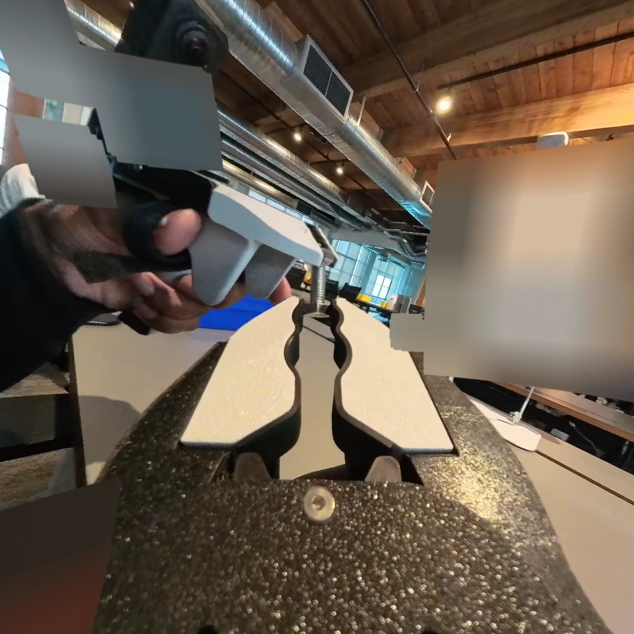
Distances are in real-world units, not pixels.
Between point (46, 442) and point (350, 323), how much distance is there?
1.155 ft

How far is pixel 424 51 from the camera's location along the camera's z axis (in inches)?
98.32

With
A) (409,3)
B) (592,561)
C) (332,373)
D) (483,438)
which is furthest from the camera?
(409,3)

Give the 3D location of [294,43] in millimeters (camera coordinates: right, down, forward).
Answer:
(-199, -2446, 2378)

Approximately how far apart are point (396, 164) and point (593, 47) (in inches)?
78.50

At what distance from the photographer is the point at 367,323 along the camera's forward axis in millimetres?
103

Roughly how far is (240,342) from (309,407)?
308 mm

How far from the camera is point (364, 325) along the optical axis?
0.335 ft

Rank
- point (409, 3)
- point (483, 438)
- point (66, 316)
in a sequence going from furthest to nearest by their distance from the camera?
point (409, 3), point (66, 316), point (483, 438)

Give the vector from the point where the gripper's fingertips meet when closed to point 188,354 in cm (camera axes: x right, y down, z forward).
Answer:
(-20.5, 7.1, 28.3)

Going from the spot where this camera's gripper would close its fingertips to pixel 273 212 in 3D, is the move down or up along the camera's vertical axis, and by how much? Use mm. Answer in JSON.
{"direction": "up", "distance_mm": 39}

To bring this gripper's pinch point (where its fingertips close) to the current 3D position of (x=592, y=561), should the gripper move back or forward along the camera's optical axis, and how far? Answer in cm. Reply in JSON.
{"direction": "forward", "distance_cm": 11.1}

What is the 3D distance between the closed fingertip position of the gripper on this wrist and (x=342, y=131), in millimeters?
3617

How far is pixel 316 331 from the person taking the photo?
896 millimetres

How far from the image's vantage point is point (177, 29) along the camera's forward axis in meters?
0.14

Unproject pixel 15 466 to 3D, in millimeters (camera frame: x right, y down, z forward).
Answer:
(-983, 488, 867)

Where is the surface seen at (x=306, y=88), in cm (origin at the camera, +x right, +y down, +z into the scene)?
(-9.3, -211.4, 246.6)

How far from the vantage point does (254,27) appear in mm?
2102

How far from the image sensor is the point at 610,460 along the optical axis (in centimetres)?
132.1

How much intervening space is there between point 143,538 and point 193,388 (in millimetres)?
36

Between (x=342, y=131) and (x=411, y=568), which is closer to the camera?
(x=411, y=568)

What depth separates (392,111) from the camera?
12.143ft

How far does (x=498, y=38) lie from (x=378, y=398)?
327.4 cm

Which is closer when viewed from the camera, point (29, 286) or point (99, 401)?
point (29, 286)

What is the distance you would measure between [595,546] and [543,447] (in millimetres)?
257

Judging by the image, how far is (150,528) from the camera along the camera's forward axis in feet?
0.15

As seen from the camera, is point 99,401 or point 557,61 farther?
point 557,61
